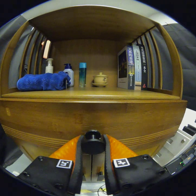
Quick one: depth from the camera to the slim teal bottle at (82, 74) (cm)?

roughly 44.2 cm

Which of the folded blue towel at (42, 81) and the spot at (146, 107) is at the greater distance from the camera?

the folded blue towel at (42, 81)

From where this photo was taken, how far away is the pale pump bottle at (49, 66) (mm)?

roughly 404 mm

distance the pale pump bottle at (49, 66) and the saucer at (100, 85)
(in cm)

roughly 30.5 cm

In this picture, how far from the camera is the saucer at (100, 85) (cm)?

roughly 45.5 cm

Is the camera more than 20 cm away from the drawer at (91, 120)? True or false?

false

